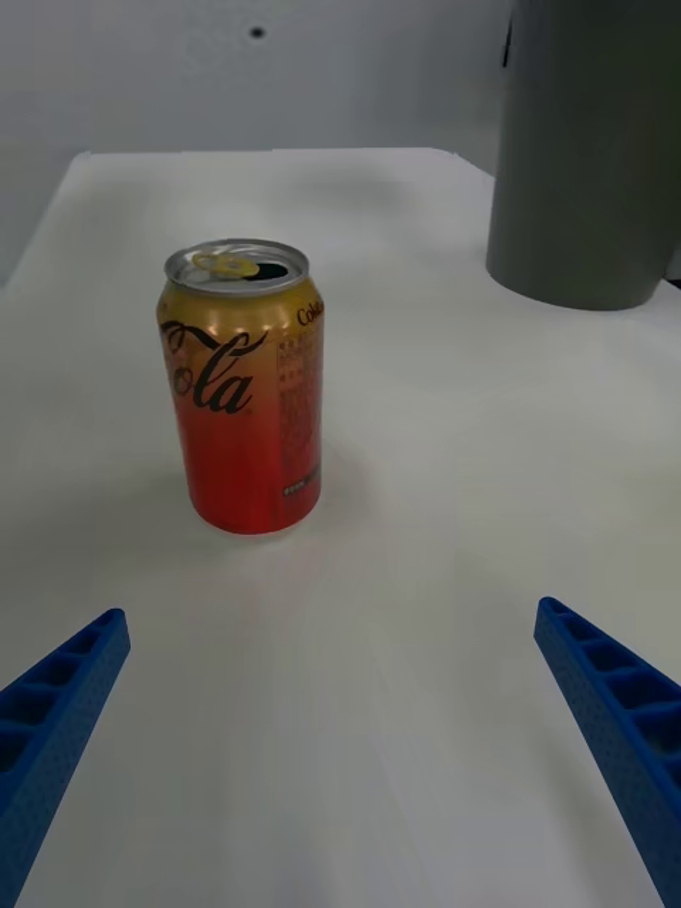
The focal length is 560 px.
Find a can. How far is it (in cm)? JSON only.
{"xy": [241, 345], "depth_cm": 19.6}
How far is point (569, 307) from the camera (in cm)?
48.1
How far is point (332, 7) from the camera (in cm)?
130.0
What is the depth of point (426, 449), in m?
0.326
